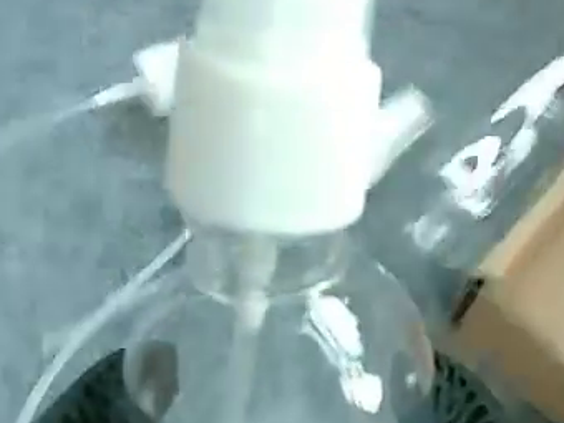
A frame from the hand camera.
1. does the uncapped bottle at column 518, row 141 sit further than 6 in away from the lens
yes
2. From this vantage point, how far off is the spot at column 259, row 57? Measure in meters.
0.079
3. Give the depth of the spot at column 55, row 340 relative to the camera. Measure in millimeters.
215
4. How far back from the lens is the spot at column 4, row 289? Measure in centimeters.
22.2
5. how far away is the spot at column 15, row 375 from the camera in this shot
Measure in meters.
0.210
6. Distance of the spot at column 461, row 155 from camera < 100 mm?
no
